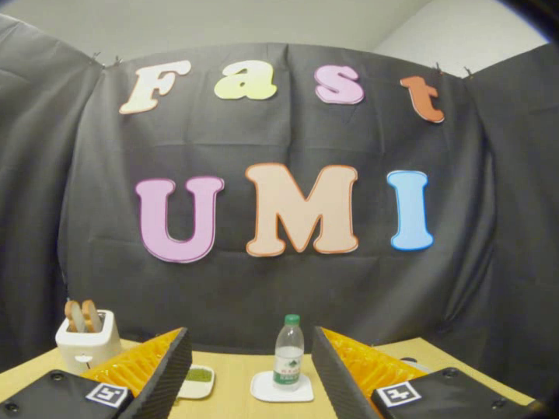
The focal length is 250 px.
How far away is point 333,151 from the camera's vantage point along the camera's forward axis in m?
0.806

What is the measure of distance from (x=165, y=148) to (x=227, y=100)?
11.46 inches

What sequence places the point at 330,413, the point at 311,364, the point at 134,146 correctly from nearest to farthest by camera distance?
the point at 330,413, the point at 311,364, the point at 134,146

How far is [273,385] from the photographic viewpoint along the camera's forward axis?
45.2 cm

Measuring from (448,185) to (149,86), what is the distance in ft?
4.109

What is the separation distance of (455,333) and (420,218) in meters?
0.525

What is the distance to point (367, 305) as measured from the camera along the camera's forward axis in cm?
71.2

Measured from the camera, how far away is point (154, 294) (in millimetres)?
693

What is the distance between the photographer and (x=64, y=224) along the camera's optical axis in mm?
717

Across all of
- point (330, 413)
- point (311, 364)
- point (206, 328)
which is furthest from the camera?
point (206, 328)

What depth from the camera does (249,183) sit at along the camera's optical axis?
0.772 metres

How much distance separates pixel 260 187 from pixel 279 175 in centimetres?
7.4

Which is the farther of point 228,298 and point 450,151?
point 450,151

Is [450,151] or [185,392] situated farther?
[450,151]

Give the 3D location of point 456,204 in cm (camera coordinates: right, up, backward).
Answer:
(64.7, 3.9, -76.5)

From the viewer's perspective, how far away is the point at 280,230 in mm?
748

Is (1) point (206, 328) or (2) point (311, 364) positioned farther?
(1) point (206, 328)

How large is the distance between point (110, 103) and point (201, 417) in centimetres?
124.4

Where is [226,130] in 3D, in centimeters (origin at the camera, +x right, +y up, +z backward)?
(-17.2, 30.8, -80.6)

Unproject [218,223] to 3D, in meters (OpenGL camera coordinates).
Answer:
(-0.180, -0.046, -0.744)

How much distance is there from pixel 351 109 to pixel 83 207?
41.49 inches

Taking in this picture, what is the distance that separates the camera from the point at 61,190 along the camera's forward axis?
0.727 meters

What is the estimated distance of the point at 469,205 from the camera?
2.444 ft
